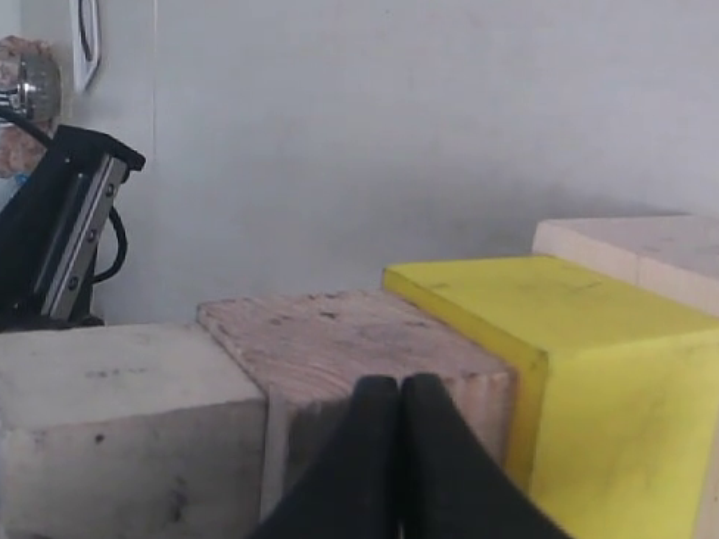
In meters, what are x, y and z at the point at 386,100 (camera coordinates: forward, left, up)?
(0.439, -0.017, 0.103)

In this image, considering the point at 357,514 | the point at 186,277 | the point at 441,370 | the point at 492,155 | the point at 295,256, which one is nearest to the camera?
the point at 357,514

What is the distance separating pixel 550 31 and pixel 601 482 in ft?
0.739

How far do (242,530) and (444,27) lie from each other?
31.8 cm

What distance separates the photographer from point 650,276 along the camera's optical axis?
185 millimetres

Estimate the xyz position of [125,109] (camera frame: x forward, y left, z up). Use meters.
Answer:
(1.040, 0.331, 0.228)

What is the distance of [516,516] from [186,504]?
0.209 feet

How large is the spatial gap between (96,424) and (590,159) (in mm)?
243

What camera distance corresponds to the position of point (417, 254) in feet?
1.373

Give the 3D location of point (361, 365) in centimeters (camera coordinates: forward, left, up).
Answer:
(13.7, 0.0, -1.8)

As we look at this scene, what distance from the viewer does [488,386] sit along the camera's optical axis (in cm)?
13.7

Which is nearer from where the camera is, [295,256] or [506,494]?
[506,494]

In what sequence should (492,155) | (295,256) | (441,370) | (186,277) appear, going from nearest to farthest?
(441,370)
(492,155)
(295,256)
(186,277)

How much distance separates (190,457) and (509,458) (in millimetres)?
61

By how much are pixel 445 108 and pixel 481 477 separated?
1.060 ft

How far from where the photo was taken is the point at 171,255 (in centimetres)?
86.0

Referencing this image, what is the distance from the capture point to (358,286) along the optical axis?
1.573 ft

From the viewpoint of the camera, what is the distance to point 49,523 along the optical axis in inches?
4.41

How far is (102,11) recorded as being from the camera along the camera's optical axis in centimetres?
114.3

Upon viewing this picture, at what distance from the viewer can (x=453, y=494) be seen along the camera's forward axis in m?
0.082

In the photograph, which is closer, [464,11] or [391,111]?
[464,11]

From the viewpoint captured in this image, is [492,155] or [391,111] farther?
[391,111]

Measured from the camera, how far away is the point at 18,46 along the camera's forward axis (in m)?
1.611
